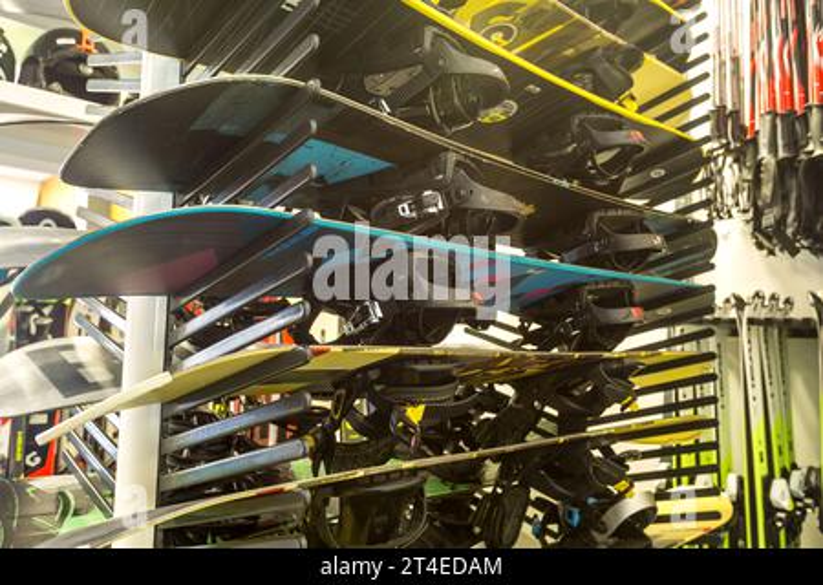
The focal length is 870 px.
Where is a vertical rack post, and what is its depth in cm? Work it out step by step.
Pixel: (145, 357)
Endpoints: (134, 547), (160, 57)
Size in pixels = √((160 - 134)² + (547 - 57)²) = 491 px
Physical size ≈ 81.7 cm
Distance = focal length × physical size / size in pixels = 870 × 81.7 / 491 = 144.8 cm
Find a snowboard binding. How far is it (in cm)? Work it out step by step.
Pixel: (436, 202)
Endpoints: (344, 192), (529, 211)
Size in pixels = √((529 - 344)² + (211 - 192)²) = 186 px
Physical size ≈ 31.7 cm
Distance = focal length × physical size / size in pixels = 870 × 31.7 / 186 = 148.3 cm
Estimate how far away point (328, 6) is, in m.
1.382
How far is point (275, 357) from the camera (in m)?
1.264
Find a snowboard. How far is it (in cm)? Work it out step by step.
Pixel: (238, 229)
Endpoints: (30, 267), (688, 284)
Size in pixels = √((688 - 30)² + (284 - 267)²) = 658 px
Physical size ≈ 100.5 cm
Distance = focal length × physical size / size in pixels = 870 × 100.5 / 658 = 132.9 cm
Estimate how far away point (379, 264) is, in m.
1.447
